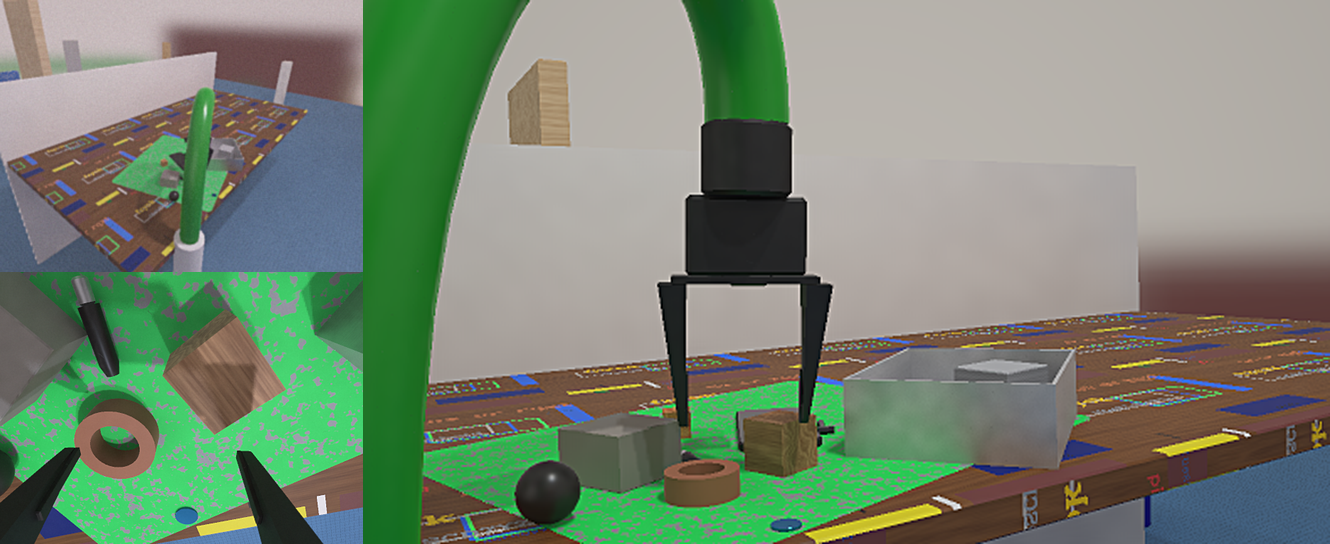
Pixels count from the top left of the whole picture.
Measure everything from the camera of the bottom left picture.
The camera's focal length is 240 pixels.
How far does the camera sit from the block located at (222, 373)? 0.109 m
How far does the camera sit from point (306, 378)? 0.149 m
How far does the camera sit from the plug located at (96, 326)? 0.130 m
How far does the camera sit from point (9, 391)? 0.116 m
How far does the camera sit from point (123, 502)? 0.204 m
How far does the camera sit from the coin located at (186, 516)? 0.205 m
